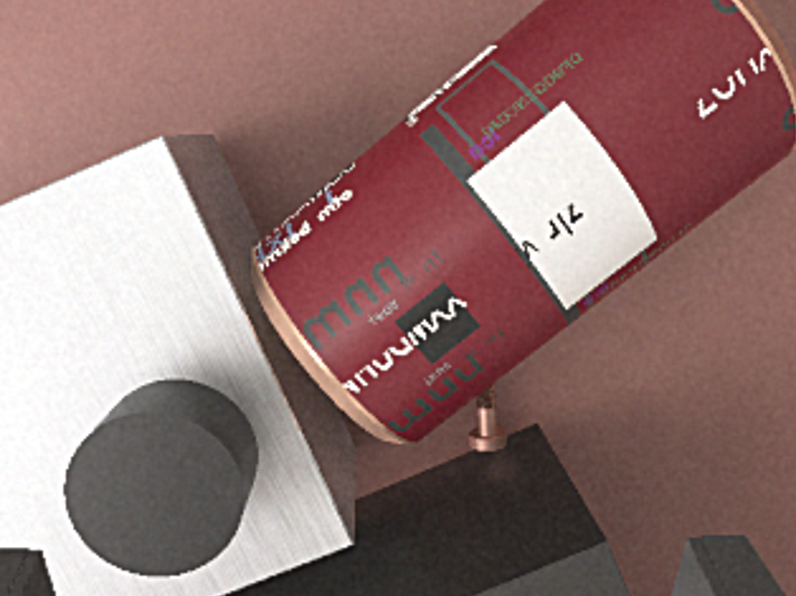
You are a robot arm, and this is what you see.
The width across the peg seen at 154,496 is 3.7 centimeters.
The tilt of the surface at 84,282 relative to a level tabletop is 0 degrees.
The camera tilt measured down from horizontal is 78 degrees.
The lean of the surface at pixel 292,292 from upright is 52 degrees.
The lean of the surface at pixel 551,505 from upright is 0 degrees.
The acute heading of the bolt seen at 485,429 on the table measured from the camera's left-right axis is 85 degrees.
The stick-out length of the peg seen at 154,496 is 2.2 centimeters.
